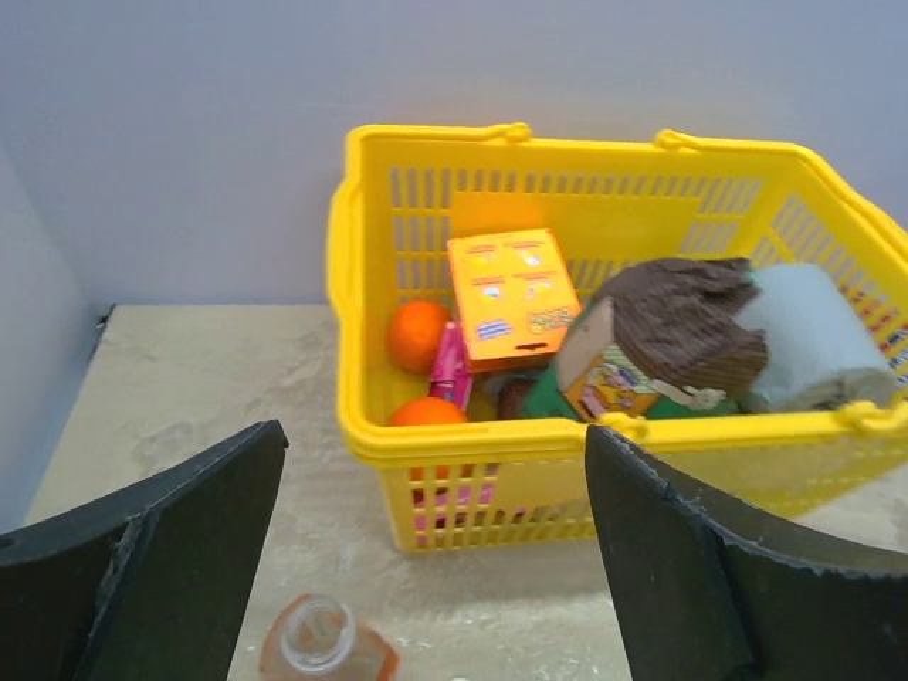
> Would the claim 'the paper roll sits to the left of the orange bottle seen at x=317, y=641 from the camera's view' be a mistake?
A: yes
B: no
A
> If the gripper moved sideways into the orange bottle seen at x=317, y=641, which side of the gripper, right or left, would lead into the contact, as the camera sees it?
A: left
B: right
A
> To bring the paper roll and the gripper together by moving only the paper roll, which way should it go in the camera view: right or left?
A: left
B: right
A
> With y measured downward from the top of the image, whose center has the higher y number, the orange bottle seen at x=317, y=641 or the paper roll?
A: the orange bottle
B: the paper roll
A
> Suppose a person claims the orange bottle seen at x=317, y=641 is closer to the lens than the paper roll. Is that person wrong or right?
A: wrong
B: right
B
